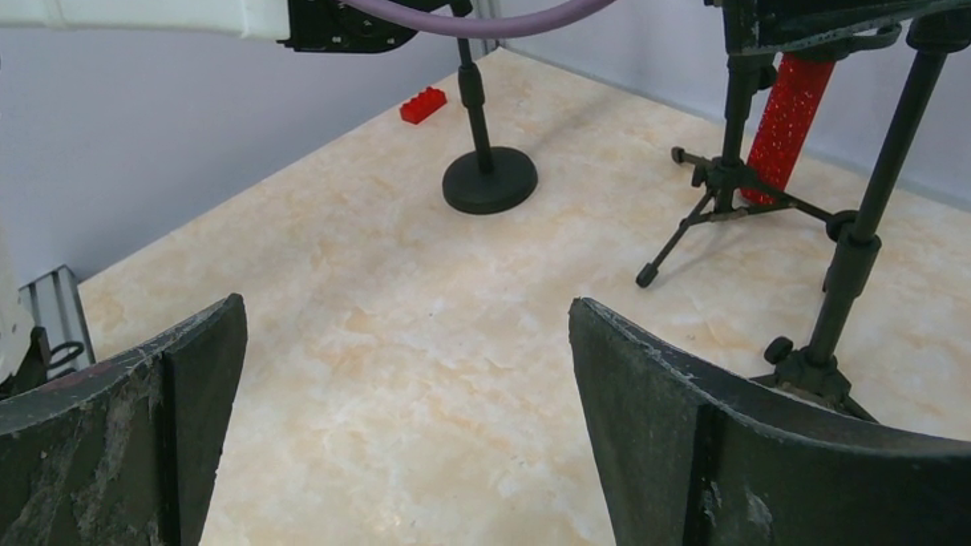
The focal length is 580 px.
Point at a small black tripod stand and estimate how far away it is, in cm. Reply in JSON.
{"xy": [945, 31], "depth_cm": 23.6}
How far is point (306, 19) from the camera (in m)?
0.259
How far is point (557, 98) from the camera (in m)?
0.776
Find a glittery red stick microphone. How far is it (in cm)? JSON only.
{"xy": [804, 75], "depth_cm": 45.7}
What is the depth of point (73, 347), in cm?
59.2
